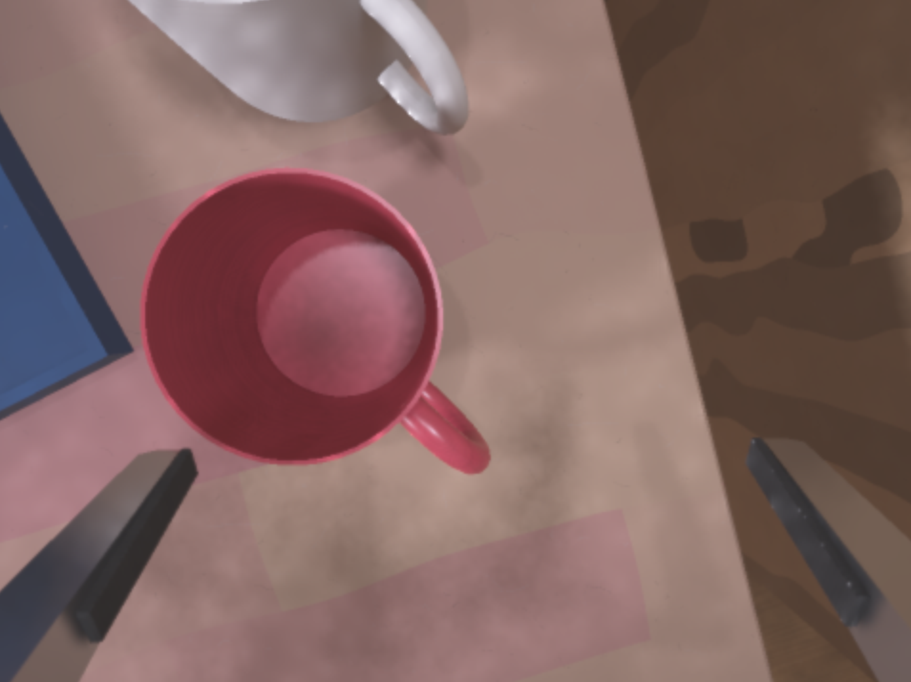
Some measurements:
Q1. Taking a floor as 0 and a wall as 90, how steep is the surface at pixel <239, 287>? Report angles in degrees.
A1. 83°

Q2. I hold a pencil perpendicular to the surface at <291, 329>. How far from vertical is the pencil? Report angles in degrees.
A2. 0°

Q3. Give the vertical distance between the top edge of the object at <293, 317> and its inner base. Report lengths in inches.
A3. 3 inches

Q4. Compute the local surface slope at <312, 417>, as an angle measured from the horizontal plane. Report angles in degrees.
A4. 85°

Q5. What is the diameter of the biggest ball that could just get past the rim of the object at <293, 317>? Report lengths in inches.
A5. 3 inches

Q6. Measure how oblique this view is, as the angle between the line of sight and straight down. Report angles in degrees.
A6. 4°

